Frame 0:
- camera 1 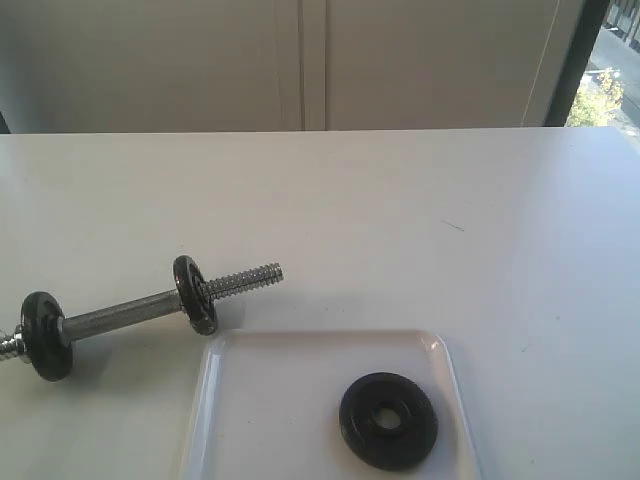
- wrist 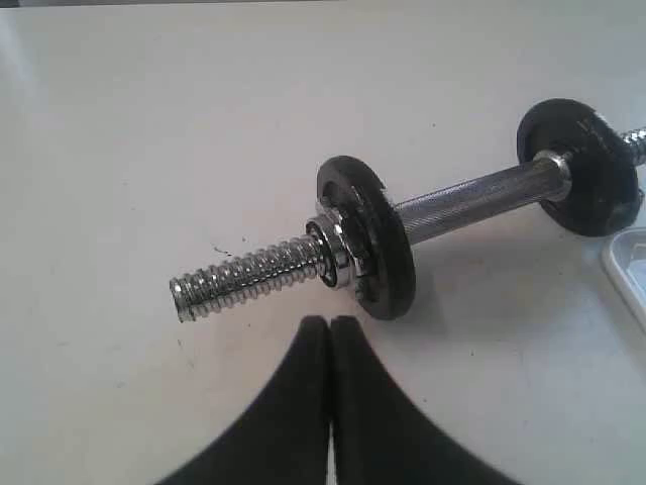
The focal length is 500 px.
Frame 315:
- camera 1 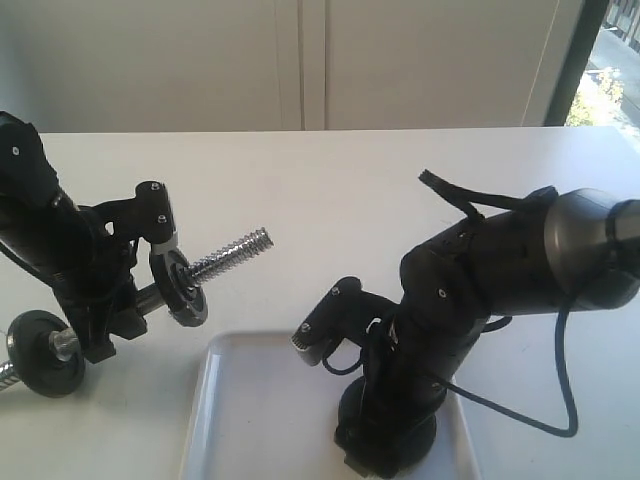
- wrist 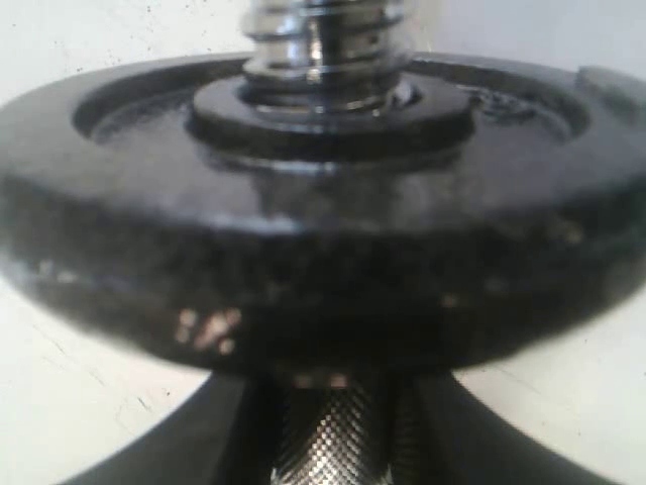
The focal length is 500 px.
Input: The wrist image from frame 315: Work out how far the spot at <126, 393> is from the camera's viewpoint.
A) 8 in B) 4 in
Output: A
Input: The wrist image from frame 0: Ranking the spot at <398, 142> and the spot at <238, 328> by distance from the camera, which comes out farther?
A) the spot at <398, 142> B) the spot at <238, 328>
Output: A
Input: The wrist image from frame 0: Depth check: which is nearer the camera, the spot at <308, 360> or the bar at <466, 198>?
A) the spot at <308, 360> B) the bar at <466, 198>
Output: A
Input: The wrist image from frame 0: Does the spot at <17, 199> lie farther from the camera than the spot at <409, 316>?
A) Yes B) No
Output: A
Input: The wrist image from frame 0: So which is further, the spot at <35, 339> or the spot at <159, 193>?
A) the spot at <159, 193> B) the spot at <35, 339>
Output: A
